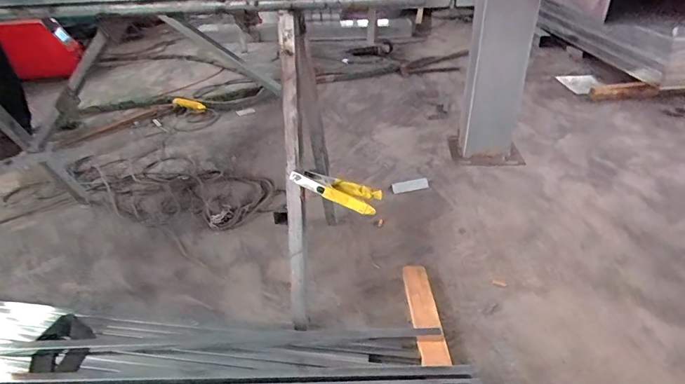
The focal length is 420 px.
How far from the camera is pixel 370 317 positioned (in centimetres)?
101.3

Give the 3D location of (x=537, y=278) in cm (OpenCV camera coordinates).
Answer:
(49.8, 22.2, 106.7)

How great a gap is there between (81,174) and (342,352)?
1538 mm

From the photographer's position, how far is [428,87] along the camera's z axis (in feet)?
7.82

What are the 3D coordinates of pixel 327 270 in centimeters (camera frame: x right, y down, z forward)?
(-4.3, 22.2, 118.4)

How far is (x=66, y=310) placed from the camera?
110.1 centimetres

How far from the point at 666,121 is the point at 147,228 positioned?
2.13 metres

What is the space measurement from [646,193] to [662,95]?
0.96 meters

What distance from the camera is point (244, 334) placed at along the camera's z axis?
0.96m

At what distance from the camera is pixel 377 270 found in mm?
1153

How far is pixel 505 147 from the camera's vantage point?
73.0cm

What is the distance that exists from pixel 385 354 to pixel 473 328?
0.22 meters

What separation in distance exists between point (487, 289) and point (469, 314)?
9.8cm

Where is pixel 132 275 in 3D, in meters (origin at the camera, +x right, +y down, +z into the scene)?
(-0.608, 0.243, 1.210)

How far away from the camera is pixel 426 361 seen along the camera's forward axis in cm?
86.5

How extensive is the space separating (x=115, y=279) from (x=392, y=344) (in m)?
0.82

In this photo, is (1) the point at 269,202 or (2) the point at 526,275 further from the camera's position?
(1) the point at 269,202

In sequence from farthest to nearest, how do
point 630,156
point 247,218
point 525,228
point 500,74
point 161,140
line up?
point 161,140
point 630,156
point 247,218
point 525,228
point 500,74

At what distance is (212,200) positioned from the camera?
1490 mm

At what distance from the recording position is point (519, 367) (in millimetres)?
870

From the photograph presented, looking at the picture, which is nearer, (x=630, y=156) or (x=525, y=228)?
(x=525, y=228)

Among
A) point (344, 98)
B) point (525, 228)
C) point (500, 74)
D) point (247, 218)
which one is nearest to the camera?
point (500, 74)

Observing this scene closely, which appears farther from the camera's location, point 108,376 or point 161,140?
point 161,140
